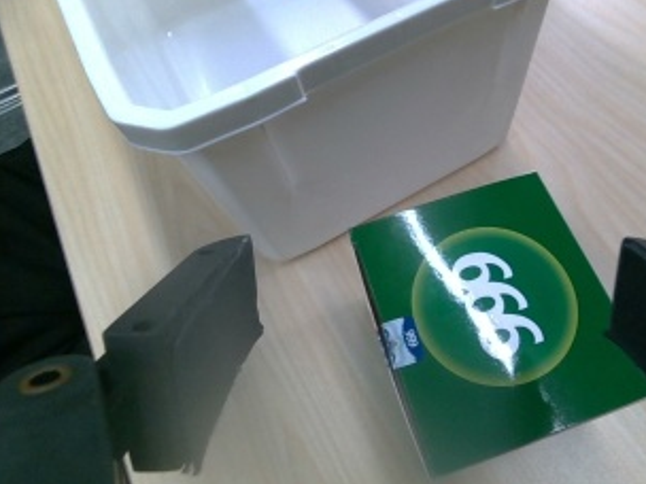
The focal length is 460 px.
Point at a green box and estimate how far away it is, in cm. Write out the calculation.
Pixel: (491, 306)
Edges: (452, 198), (541, 436)
Size in pixels = sqrt((541 - 452)**2 + (436 - 198)**2) = 254 px
Real size ~ 8.3 cm
Depth = focal length * real size / size in pixels = 460 * 8.3 / 254 = 15.0 cm
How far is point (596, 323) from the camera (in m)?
0.15
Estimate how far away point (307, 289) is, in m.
0.24
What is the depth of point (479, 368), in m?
0.14
